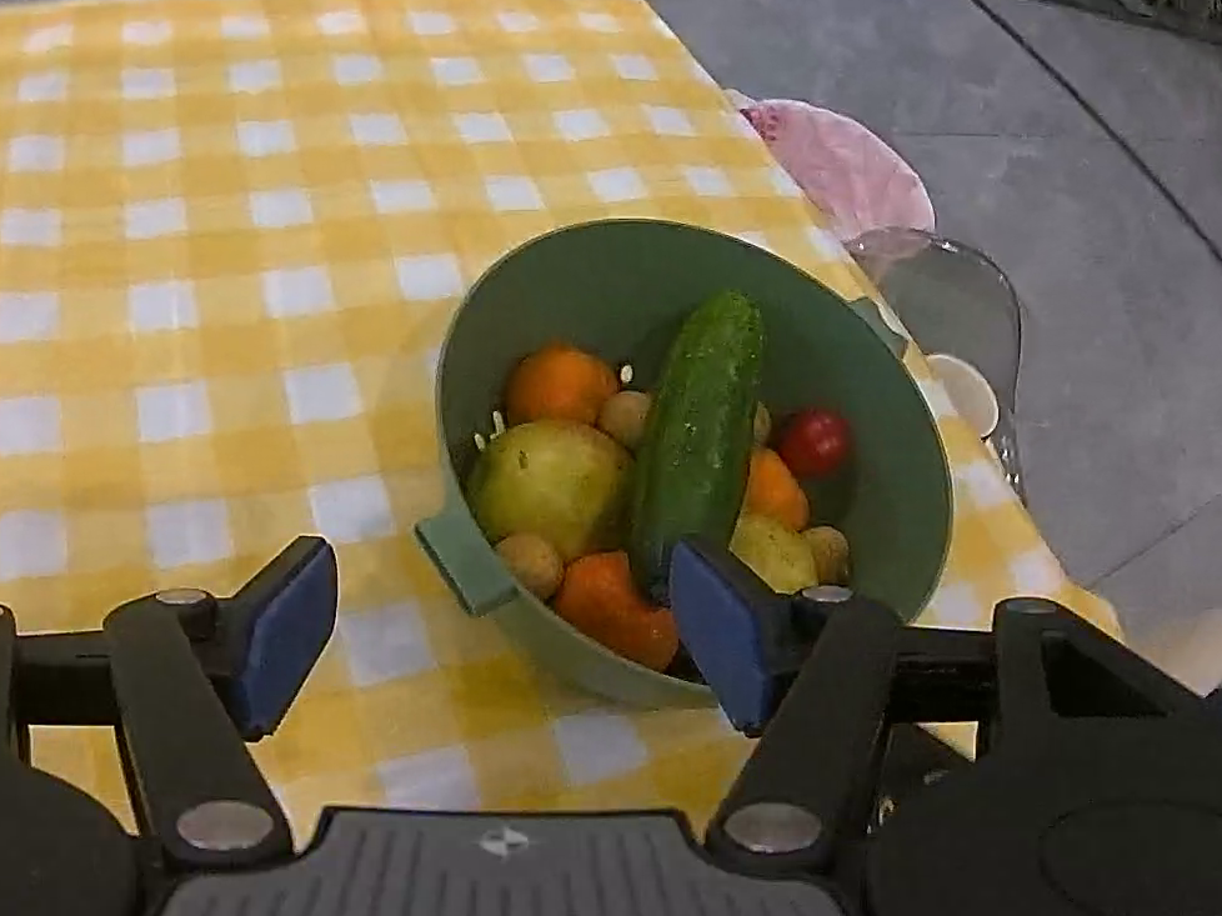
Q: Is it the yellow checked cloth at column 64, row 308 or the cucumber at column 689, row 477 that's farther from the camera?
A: yellow checked cloth
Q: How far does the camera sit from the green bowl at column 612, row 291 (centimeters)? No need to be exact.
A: 37
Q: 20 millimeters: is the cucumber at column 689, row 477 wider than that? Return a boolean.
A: true
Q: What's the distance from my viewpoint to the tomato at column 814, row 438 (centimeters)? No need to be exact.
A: 36
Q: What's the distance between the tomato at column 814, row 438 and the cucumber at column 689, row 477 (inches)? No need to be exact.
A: 4
